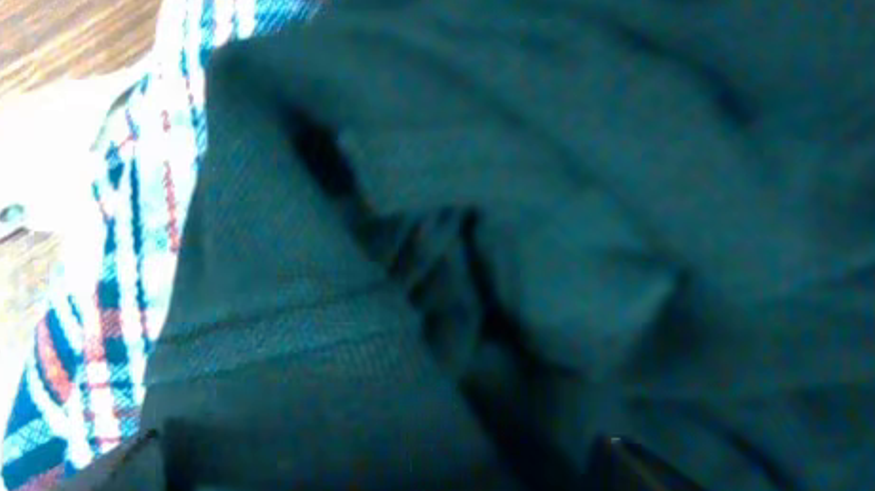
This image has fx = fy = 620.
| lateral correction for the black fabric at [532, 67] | right |
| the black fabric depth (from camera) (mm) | 78 |
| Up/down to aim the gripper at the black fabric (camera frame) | up |
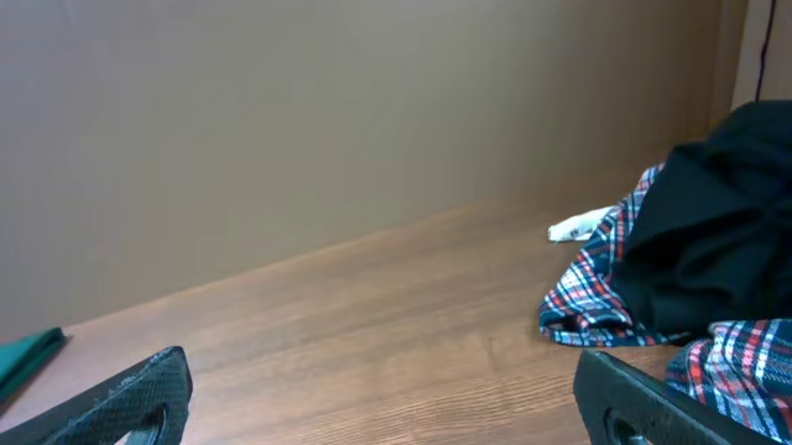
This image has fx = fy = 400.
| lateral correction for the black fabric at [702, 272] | right |
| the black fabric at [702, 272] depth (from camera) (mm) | 288 |
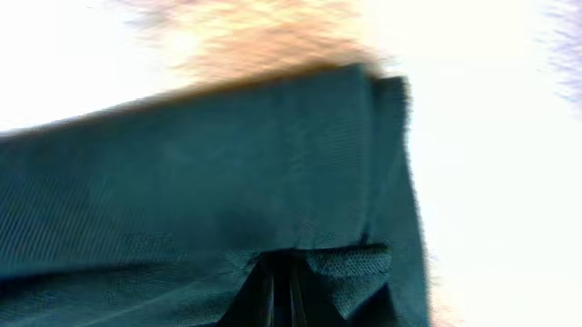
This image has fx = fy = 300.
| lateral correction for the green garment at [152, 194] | left |
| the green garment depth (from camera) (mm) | 86 |
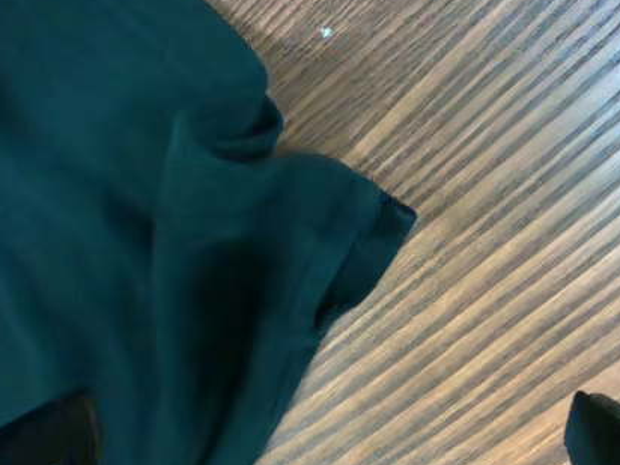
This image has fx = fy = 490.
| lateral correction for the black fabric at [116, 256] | left |
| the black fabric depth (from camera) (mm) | 156 |
